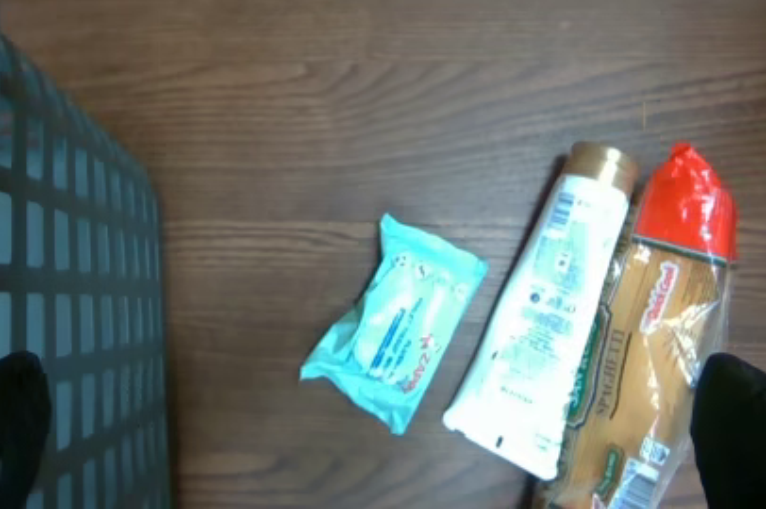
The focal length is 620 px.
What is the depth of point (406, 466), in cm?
41.3
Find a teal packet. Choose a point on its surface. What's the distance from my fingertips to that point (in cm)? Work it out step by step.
Where the fingertips would meet: pixel (355, 388), depth ≈ 9.5 cm
Teal packet: pixel (378, 355), depth ≈ 39.9 cm
Ahead = object depth − fingertip depth = 39.9 − 9.5 = 30.4 cm
Right of the fingertips ≈ 1.2 cm
Down from the fingertips ≈ 8.6 cm
Straight-line distance = √(ahead² + right² + down²) = √(30.4² + 1.2² + 8.6²) = 31.6 cm
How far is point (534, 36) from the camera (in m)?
0.469
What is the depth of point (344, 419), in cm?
42.2
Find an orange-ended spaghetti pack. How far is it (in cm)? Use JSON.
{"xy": [663, 310], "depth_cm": 37.7}
